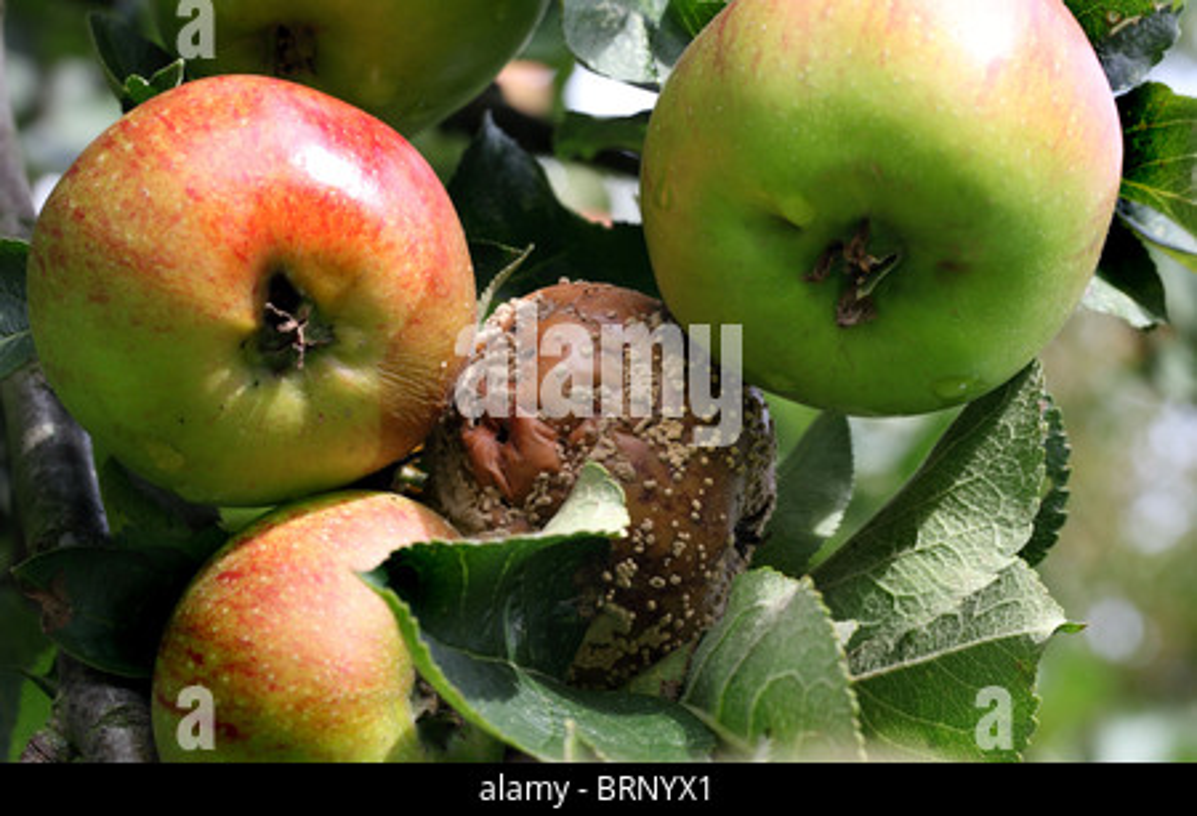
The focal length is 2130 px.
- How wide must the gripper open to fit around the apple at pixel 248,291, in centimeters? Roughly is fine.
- 7 cm
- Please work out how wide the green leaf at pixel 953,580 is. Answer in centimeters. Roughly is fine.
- 4 cm
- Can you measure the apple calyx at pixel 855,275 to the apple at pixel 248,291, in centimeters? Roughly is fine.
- 10 cm
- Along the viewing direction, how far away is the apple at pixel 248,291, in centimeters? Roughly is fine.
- 34 cm
